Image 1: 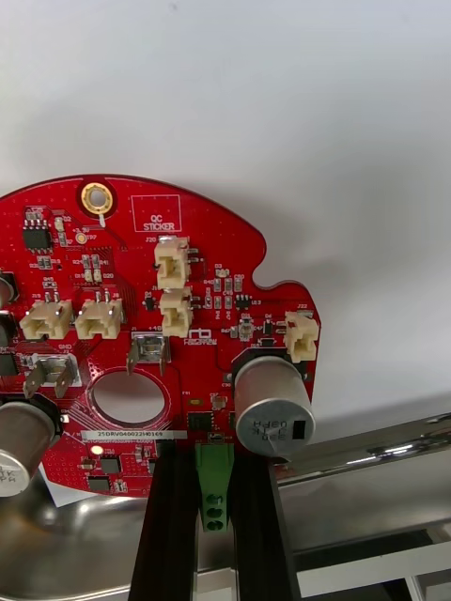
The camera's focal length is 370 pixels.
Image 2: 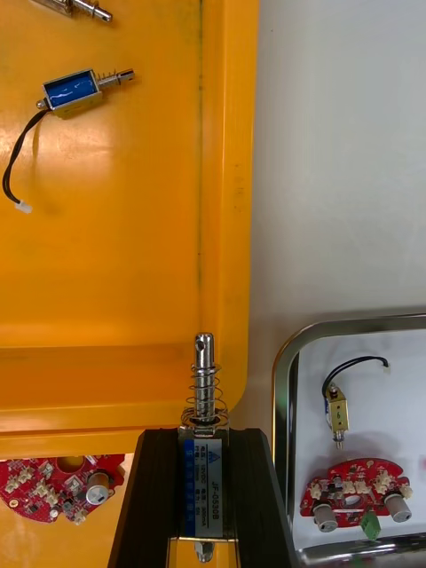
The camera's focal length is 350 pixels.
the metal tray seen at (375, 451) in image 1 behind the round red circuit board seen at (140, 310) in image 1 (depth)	1.6 in
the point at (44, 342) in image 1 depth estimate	3.6 in
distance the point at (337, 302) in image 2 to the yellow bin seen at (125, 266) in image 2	6.2 in
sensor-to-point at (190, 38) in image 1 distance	3.3 in
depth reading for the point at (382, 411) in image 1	5.2 in
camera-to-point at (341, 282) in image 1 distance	4.3 in
